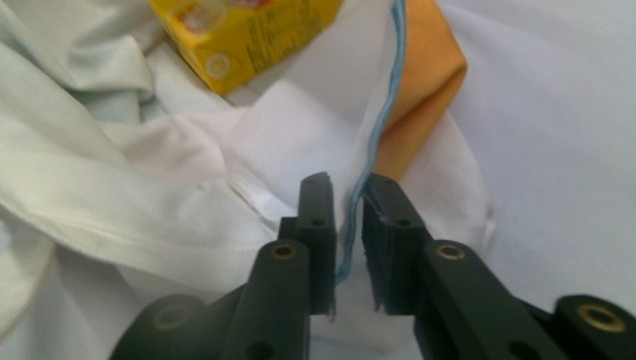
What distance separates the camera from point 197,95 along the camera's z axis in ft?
0.646

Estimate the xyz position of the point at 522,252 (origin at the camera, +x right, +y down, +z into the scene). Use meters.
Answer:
(0.096, 0.034, 0.151)

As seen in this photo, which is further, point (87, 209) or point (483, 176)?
point (483, 176)

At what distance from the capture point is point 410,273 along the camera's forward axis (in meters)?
0.076

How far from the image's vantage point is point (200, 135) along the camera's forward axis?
17.8 centimetres

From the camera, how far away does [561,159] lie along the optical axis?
17.1 centimetres

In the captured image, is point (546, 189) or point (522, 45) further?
point (522, 45)

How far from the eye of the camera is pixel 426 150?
164mm

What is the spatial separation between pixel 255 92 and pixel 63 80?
10.6cm

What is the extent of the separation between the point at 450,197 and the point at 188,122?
0.469ft

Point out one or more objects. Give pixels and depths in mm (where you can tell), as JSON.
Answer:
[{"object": "blue-stitched hem", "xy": [375, 128]}, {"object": "yellow carton", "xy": [245, 35], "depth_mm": 184}]

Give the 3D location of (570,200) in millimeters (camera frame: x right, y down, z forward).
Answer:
(126, 10, 160)

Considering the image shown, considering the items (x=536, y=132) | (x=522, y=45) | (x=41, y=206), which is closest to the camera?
(x=41, y=206)

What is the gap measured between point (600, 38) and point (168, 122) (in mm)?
271

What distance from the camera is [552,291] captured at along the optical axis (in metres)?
0.142

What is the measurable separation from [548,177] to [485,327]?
0.151 m

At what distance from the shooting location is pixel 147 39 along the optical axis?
0.213 metres

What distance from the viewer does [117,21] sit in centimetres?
20.6
